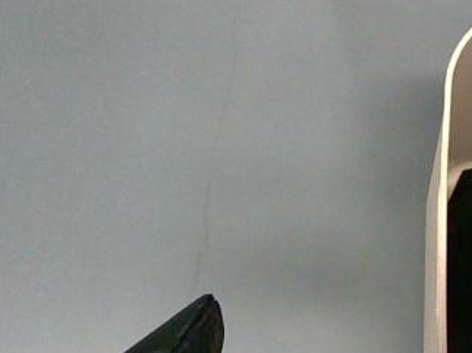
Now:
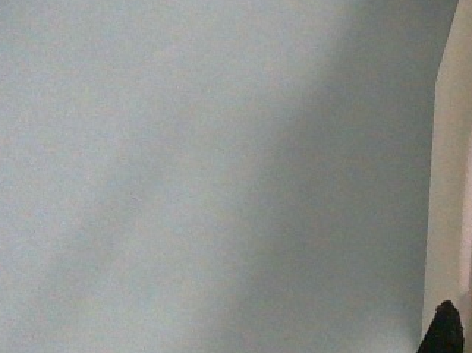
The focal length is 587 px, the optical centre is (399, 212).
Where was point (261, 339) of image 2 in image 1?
[315, 341]
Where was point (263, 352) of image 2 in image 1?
[316, 350]
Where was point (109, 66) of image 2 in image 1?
[218, 168]
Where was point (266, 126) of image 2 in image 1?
[318, 203]
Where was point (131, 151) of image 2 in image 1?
[230, 220]
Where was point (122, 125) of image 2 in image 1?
[225, 204]
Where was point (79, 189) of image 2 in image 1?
[196, 245]
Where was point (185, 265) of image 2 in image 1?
[264, 293]
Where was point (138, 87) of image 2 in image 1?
[236, 180]
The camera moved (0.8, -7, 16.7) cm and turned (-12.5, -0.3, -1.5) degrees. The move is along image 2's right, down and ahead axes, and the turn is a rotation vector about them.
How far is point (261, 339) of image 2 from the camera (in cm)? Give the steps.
In image 1: (315, 341)
Lens distortion: small
With the camera's turn undone = (315, 341) rotated by (12.5, 0.3, 1.5) degrees = (318, 209)
Shift in y = 209 − 339 = -130 px
Pixels from centre = 209 − 212 = -3 px
Depth = (focal length × move down − pixels from centre × move ahead) / shift = (587 × (-7) − (-3) × 16.7) / (-130) = (-4109 − (-50.1)) / (-130) = -4058.9 / (-130) = 31.2 cm
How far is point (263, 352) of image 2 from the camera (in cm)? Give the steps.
In image 1: (316, 350)
Lens distortion: small
With the camera's turn undone = (316, 350) rotated by (12.5, 0.3, 1.5) degrees = (319, 217)
Shift in y = 217 − 352 = -135 px
Pixels from centre = 217 − 212 = 5 px
Depth = (focal length × move down − pixels from centre × move ahead) / shift = (587 × (-7) − 5 × 16.7) / (-135) = (-4109 − 83.5) / (-135) = -4192.5 / (-135) = 31.1 cm
